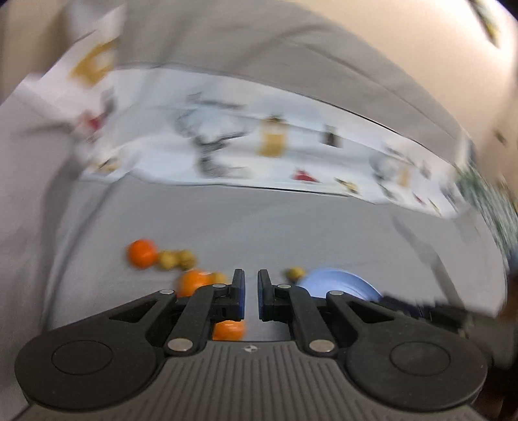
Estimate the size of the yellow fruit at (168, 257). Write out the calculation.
Actual span ≈ 2.7 cm
Edge pixels: (168, 250), (168, 270)
Span in the image = 270 - 250 = 20 px
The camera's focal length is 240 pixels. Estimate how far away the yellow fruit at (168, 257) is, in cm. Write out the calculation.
Distance = focal length × actual span / span in the image = 240 × 2.7 / 20 = 32.4 cm
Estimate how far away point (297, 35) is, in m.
0.461
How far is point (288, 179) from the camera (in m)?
0.593
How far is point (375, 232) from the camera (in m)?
0.548
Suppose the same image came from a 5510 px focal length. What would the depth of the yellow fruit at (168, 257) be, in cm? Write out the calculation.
Distance = focal length × actual span / span in the image = 5510 × 2.7 / 20 = 743.9 cm
